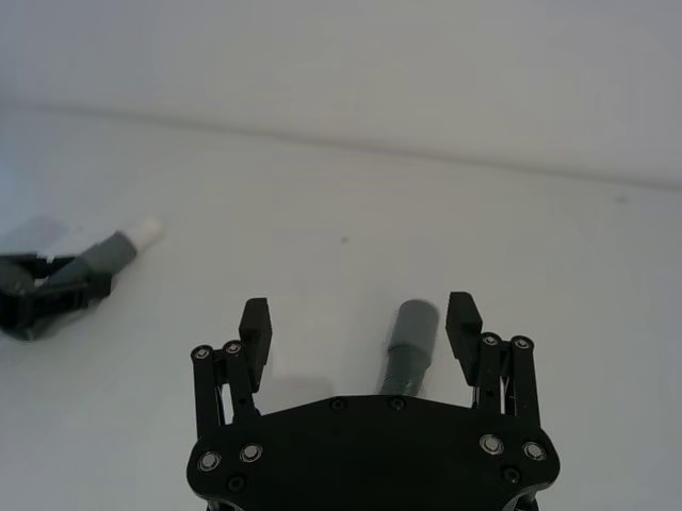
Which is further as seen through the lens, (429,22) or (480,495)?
(429,22)

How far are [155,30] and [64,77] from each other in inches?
6.29

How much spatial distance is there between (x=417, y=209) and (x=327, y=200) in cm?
9.1

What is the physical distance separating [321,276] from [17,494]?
9.09 inches

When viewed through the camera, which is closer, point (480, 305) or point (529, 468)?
point (529, 468)

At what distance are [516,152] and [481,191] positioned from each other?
1.99 inches

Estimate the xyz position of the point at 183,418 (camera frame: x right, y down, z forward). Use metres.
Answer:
(-0.099, 0.101, 0.257)

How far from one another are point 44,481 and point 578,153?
0.49m

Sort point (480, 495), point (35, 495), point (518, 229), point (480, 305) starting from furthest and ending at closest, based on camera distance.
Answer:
point (518, 229)
point (480, 305)
point (35, 495)
point (480, 495)

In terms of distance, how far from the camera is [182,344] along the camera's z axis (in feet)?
0.98

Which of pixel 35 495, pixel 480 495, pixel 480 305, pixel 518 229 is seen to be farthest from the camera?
pixel 518 229

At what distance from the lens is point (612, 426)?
0.818 ft

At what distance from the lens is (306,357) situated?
290 mm

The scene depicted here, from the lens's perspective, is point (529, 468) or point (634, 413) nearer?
point (529, 468)

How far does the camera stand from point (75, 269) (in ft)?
1.01

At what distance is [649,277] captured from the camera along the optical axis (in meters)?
0.34

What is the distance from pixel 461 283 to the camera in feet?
1.11

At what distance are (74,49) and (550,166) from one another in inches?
21.38

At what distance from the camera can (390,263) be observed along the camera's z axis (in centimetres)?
35.8

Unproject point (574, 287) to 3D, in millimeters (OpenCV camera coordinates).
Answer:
(186, 26, 334)

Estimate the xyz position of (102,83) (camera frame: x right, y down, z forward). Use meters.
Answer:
(-0.290, -0.208, 0.500)

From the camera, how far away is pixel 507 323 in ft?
1.01

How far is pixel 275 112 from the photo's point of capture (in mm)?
464
